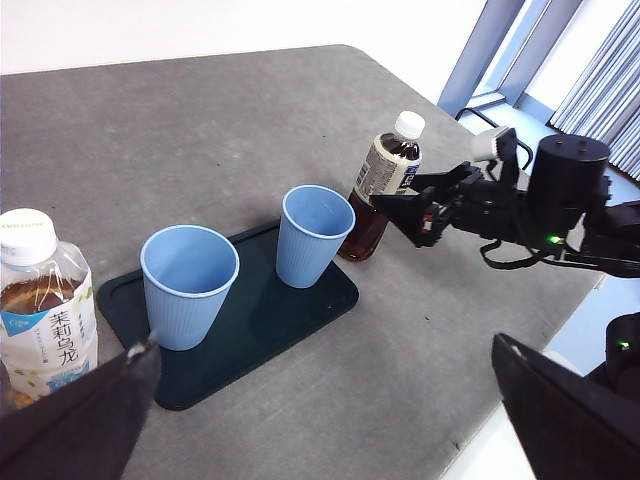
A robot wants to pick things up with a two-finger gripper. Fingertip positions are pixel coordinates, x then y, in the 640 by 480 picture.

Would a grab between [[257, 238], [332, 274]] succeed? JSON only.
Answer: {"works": false, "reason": "slips"}

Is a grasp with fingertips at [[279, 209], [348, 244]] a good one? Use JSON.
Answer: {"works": true}

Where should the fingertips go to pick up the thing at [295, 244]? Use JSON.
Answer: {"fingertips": [[276, 212], [348, 242]]}

